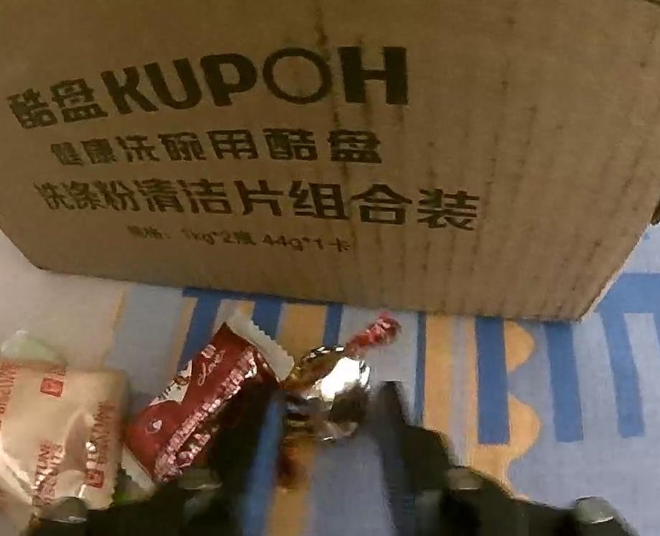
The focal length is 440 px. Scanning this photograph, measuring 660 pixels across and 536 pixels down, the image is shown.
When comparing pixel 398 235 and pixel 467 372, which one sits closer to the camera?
pixel 398 235

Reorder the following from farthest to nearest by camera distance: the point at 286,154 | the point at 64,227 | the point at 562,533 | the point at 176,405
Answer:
the point at 64,227, the point at 176,405, the point at 286,154, the point at 562,533

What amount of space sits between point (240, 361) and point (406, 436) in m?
0.05

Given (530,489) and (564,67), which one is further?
(530,489)

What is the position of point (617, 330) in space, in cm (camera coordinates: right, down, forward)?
(9.9, 2.1, 12.9)

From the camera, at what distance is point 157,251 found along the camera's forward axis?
0.14 metres

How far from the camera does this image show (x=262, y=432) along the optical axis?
0.09 meters

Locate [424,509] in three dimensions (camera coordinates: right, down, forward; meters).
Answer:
(0.017, 0.043, 0.070)

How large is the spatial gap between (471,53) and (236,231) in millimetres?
80

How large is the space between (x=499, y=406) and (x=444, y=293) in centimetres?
3.9

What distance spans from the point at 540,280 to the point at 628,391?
0.05m

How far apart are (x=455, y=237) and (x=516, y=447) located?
65 millimetres

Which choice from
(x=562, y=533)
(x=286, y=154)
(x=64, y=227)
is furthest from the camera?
(x=64, y=227)

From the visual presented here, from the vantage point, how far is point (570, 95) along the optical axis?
0.214 ft

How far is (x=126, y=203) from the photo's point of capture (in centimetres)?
12.0

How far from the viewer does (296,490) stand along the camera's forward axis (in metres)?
0.12

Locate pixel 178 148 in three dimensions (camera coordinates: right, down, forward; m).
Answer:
(-0.035, -0.028, 0.097)

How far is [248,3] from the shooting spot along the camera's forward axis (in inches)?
2.53

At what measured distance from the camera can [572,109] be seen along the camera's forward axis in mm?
68

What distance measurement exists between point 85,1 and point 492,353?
14.4cm

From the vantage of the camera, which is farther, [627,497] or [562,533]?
[627,497]

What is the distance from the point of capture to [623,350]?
0.12 m

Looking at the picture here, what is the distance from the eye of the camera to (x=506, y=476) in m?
0.11
